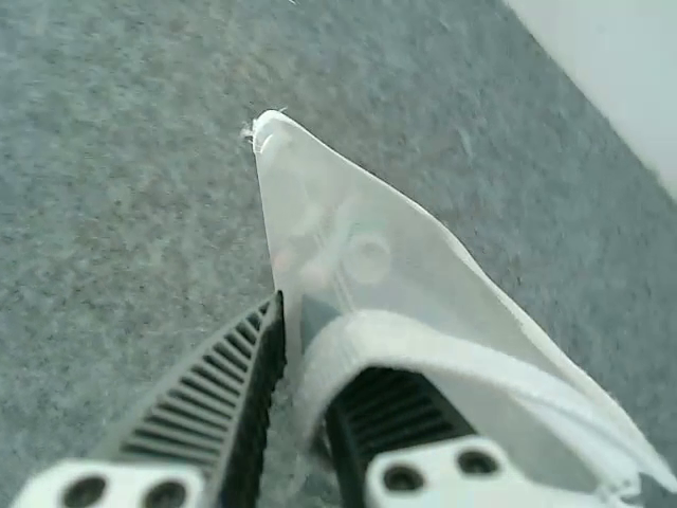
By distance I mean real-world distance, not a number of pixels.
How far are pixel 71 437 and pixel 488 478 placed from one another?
0.690ft

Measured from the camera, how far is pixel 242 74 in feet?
0.897

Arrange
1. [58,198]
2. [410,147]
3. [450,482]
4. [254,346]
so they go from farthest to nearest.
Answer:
[410,147] → [58,198] → [254,346] → [450,482]

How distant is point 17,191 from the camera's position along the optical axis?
0.223 m

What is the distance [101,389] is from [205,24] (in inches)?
7.95

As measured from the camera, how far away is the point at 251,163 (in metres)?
0.265

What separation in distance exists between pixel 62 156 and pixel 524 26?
33.3 centimetres

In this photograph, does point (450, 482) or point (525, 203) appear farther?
point (525, 203)

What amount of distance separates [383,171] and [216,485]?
0.248m

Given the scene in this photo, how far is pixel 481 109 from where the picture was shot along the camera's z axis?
1.116ft

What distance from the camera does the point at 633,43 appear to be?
34.0 centimetres

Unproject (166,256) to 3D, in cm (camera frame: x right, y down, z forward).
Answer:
(-8.7, -0.1, 24.2)

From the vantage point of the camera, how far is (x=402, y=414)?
0.088 metres

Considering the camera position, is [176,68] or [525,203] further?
[525,203]

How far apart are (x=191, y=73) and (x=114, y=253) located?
0.349ft

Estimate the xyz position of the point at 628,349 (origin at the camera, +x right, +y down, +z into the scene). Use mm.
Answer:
(217, 68, 357)

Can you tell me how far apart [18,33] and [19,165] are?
6.7 centimetres

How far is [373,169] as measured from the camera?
298mm

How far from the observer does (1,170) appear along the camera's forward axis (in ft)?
0.727

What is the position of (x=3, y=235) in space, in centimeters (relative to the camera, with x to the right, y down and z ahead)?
(-15.3, -1.0, 21.9)

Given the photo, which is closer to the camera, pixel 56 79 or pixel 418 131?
pixel 56 79

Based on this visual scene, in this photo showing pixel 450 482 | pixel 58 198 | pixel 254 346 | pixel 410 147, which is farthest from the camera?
pixel 410 147

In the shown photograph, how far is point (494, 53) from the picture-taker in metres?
0.352
